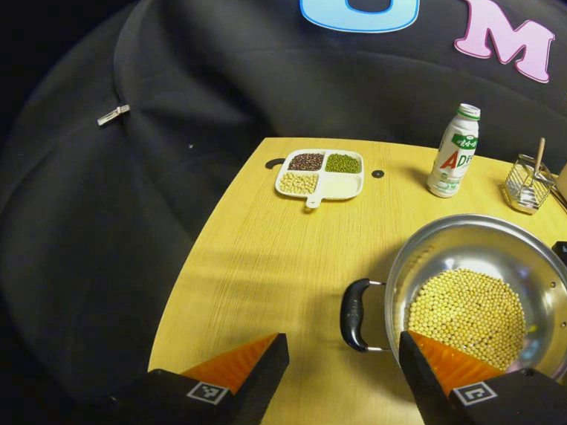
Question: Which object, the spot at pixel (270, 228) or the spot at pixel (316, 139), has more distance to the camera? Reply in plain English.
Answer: As for the spot at pixel (270, 228) and the spot at pixel (316, 139), the farther away is the spot at pixel (316, 139).

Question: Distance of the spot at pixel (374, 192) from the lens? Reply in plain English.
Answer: The spot at pixel (374, 192) has a depth from the camera of 416mm.

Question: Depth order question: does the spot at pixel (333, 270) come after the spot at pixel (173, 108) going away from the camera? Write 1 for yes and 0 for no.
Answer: 0

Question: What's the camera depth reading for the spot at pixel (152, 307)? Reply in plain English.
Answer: The distance between the lens and the spot at pixel (152, 307) is 652mm.

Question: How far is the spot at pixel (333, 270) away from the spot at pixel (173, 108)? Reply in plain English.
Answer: The 3D distance between the spot at pixel (333, 270) and the spot at pixel (173, 108) comes to 655mm.

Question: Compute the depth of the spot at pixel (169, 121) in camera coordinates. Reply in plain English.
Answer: The distance between the lens and the spot at pixel (169, 121) is 611mm.

